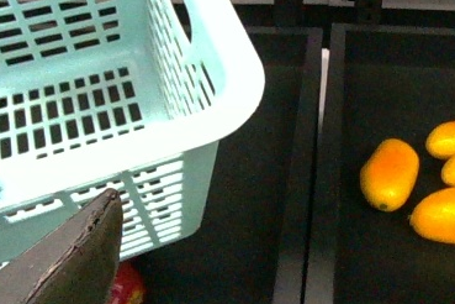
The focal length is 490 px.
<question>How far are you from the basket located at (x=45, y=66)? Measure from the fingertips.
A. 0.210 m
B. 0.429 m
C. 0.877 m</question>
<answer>B.</answer>
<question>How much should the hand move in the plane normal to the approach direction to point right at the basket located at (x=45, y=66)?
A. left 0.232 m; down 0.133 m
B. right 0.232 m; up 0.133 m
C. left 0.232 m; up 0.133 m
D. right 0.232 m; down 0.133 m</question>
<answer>A.</answer>
